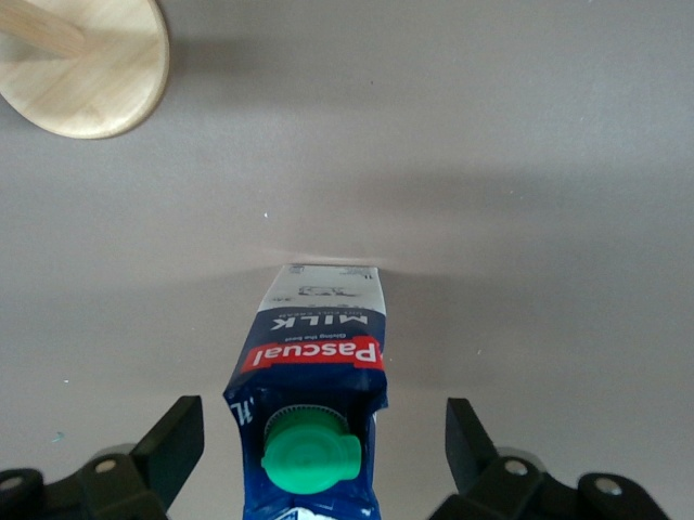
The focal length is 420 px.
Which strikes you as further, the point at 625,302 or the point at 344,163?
the point at 625,302

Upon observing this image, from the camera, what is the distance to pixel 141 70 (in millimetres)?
288

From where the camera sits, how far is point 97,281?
0.335 metres

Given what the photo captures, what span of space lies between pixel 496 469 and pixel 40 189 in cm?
36.1

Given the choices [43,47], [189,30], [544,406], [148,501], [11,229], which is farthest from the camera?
[544,406]

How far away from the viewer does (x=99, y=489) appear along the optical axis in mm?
96

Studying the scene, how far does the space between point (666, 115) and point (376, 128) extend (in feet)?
0.712

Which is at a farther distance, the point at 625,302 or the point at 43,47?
the point at 625,302

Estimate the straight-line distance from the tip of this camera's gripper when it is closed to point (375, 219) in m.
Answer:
0.192

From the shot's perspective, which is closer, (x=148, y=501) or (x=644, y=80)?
(x=148, y=501)

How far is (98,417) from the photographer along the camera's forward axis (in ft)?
1.198

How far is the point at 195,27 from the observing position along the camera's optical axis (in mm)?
291

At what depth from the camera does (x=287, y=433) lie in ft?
0.481

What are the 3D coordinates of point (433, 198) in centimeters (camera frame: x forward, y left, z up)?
(32.4, -6.4, 5.1)

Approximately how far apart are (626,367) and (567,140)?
0.205m

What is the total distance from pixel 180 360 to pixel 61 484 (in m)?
0.259

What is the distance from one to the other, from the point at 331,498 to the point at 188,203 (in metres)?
0.242

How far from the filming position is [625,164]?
0.320 meters

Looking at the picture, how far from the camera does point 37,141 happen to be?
1.008ft

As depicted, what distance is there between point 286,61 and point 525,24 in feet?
0.561

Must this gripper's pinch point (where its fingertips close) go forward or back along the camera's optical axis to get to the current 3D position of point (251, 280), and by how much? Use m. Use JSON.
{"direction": "forward", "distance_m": 0.173}

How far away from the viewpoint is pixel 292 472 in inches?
5.90

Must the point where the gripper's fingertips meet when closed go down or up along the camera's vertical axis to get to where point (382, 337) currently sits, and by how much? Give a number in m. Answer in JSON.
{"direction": "up", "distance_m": 0.028}

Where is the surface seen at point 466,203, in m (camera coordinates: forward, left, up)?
(0.325, -0.090, 0.048)

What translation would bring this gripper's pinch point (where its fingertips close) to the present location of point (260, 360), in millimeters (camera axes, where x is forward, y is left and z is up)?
(3, 25, 24)

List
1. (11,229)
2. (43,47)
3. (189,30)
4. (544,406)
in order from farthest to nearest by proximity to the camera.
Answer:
1. (544,406)
2. (11,229)
3. (189,30)
4. (43,47)

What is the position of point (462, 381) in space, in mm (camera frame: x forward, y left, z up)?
(363, -97, -102)
